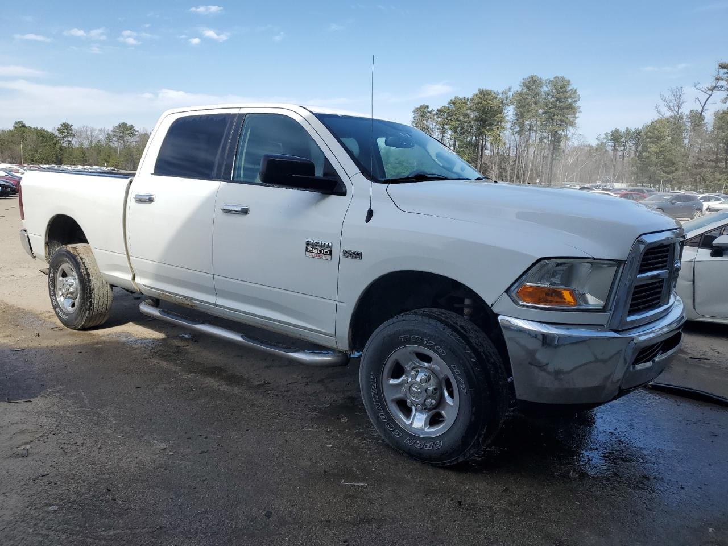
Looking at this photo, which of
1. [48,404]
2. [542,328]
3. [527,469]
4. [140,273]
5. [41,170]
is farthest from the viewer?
[41,170]

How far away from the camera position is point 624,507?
2727 millimetres

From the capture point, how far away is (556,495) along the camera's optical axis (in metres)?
2.83

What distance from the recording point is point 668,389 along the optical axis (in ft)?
14.2

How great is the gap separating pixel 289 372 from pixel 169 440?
140cm

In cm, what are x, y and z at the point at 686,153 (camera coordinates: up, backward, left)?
(1326, -6128, -3568)

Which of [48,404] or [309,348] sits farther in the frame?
[309,348]

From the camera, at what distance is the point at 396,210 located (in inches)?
123

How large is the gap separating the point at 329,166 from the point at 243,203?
0.70m

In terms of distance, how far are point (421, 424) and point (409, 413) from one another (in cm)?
15

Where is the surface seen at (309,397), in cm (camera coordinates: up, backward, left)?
(-91, -404, 40)

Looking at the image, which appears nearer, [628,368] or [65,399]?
[628,368]

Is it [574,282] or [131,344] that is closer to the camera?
[574,282]

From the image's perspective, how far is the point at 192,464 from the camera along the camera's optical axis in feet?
9.87

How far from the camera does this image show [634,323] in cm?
274

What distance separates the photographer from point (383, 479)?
2.93 meters

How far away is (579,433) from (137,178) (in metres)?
3.91

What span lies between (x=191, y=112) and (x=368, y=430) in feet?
9.52

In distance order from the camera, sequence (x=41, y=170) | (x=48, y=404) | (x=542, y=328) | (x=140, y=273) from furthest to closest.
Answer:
(x=41, y=170), (x=140, y=273), (x=48, y=404), (x=542, y=328)

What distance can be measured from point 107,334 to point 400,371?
3482 millimetres

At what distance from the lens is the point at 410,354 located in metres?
3.06

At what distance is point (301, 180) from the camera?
332 centimetres

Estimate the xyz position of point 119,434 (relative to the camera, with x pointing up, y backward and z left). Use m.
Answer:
(-0.97, -3.34, 1.48)
